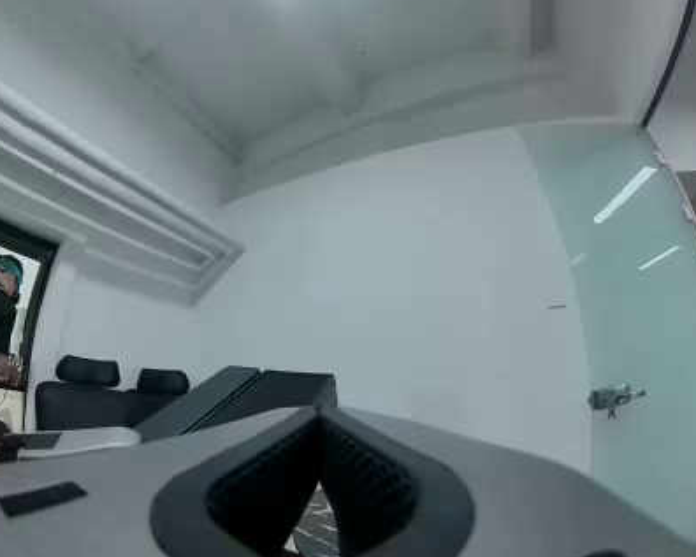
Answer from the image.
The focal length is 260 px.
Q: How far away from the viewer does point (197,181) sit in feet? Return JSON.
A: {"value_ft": 6.4}
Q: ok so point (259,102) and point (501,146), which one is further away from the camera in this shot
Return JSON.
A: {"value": "point (259,102)"}
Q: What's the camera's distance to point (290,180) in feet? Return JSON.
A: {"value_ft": 6.3}
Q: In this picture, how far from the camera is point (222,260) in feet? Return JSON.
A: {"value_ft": 6.3}
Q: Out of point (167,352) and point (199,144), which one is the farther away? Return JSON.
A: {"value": "point (199,144)"}
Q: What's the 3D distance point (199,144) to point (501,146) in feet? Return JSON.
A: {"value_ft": 7.7}
